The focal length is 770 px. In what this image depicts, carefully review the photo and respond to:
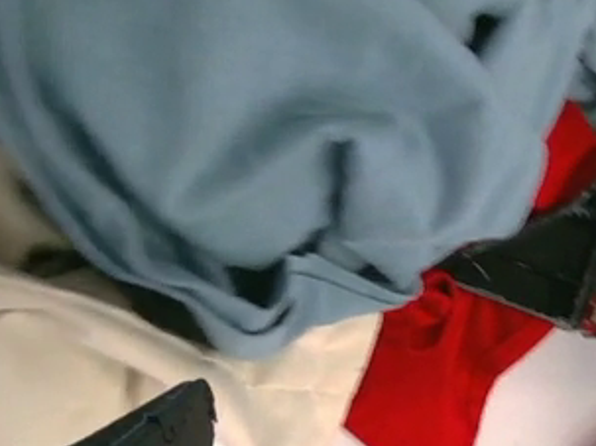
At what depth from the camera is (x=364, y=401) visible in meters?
0.415

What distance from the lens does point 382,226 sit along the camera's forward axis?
0.829 feet

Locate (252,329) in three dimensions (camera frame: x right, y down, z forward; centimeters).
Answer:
(-1.3, 3.2, 23.2)

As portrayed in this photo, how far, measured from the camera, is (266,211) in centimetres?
22.2

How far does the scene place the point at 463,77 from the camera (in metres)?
0.218

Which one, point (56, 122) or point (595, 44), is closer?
point (56, 122)

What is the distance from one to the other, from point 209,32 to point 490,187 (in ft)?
0.348

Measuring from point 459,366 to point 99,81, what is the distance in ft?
0.989

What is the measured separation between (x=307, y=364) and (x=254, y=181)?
0.437 feet

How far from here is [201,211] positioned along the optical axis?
0.205 metres

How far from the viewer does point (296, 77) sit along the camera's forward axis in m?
0.203

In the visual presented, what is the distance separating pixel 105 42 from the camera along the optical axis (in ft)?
0.615

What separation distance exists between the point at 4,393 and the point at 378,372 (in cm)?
23.0

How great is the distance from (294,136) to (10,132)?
0.067 metres

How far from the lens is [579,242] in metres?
0.398

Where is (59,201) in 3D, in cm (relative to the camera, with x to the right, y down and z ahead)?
(-5.7, -0.5, 20.0)

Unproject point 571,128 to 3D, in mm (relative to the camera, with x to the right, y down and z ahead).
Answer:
(150, -52, 415)

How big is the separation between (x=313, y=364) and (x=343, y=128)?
13.6 centimetres

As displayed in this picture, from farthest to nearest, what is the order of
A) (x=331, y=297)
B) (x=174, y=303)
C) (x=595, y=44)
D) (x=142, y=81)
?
(x=595, y=44) > (x=331, y=297) > (x=174, y=303) > (x=142, y=81)

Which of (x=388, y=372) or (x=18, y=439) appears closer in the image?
(x=18, y=439)

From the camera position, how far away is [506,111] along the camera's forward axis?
0.768 feet

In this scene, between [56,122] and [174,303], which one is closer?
[56,122]

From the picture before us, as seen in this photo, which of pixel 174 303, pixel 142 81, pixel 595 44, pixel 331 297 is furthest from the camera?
pixel 595 44
